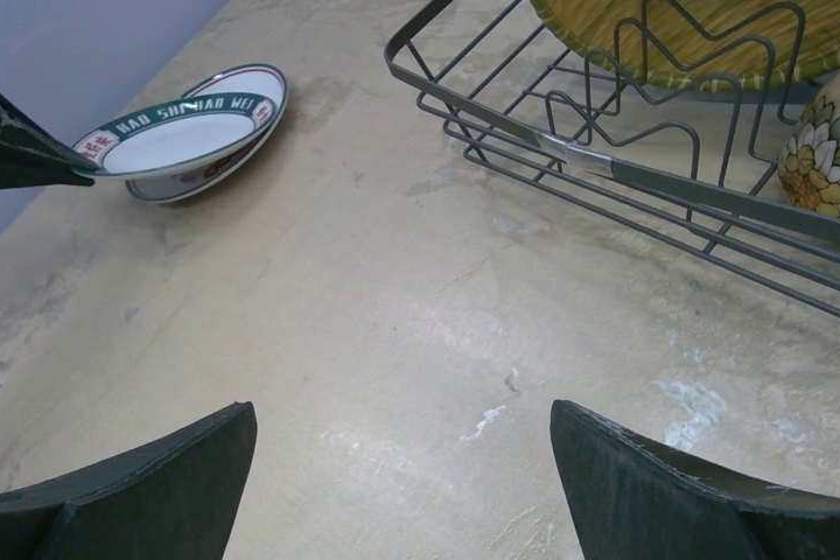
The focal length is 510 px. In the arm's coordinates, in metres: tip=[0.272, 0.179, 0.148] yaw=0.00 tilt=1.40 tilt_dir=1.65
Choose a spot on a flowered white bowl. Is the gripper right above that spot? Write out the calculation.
Flowered white bowl: pixel (835, 158)
Spot straight below the gripper: (505, 514)
Error right in the image ≈ 0.175 m
Error up in the image ≈ 0.114 m
Image right, in the arm's axes = (cos(yaw), sin(yaw)) = (cos(0.00), sin(0.00)) = (1.000, 0.000)
Image up, in the arm's axes = (-sin(yaw), cos(yaw)) = (0.000, 1.000)
Move = error right · image right + error up · image up = 0.175 · (1.000, 0.000) + 0.114 · (0.000, 1.000) = (0.175, 0.114) m
New position = tip + move = (0.272, 0.179) + (0.175, 0.114) = (0.447, 0.293) m
Length of the move = √(0.175² + 0.114²) = 0.209 m
Lined up (within 0.02 m)? 0.209 ≥ 0.02, so no
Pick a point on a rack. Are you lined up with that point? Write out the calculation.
Rack: pixel (537, 86)
Spot straight below the gripper: (505, 514)
Error right in the image ≈ 0.069 m
Error up in the image ≈ 0.312 m
Image right, in the arm's axes = (cos(yaw), sin(yaw)) = (cos(0.00), sin(0.00)) = (1.000, 0.000)
Image up, in the arm's axes = (-sin(yaw), cos(yaw)) = (0.000, 1.000)
Move = error right · image right + error up · image up = 0.069 · (1.000, 0.000) + 0.312 · (0.000, 1.000) = (0.069, 0.312) m
New position = tip + move = (0.272, 0.179) + (0.069, 0.312) = (0.341, 0.491) m
Length of the move = √(0.069² + 0.312²) = 0.320 m
Lined up (within 0.02 m)? 0.320 ≥ 0.02, so no
